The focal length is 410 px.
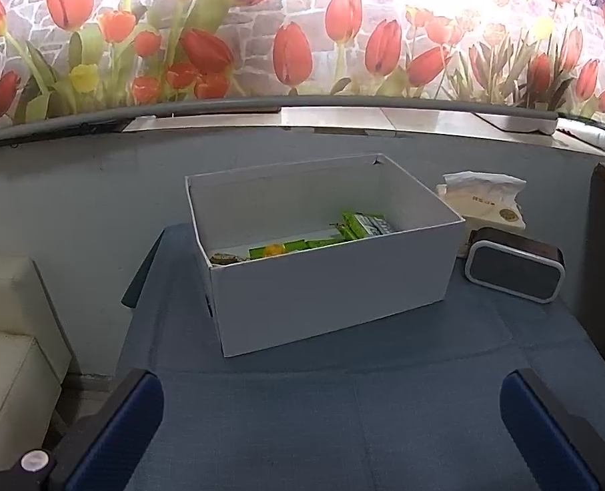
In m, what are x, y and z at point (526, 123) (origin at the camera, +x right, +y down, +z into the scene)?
(0.456, -0.255, 0.726)

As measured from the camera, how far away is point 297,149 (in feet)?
2.240

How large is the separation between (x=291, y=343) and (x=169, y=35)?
1.550 feet

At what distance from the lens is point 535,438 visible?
2.94 inches

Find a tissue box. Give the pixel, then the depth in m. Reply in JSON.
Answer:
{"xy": [483, 199], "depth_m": 0.553}

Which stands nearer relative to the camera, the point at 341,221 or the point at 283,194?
the point at 283,194

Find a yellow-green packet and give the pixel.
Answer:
(276, 250)

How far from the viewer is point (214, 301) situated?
0.375 m

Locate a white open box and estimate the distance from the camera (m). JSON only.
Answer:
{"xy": [336, 286], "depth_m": 0.415}

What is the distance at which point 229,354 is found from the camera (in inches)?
16.39

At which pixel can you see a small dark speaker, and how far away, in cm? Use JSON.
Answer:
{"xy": [516, 264], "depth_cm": 48.5}

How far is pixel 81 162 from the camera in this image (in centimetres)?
66.6

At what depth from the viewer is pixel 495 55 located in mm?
605

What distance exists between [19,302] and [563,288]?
128.5 cm

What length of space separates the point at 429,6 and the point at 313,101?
0.811 feet

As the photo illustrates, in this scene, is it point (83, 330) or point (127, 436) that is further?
point (83, 330)

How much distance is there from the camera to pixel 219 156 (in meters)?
0.683

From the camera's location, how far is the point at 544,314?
1.549ft

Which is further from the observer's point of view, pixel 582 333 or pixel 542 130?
pixel 542 130

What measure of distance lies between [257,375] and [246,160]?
0.403 m

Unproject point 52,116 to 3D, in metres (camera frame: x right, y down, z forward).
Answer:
(-0.416, -0.211, 0.562)
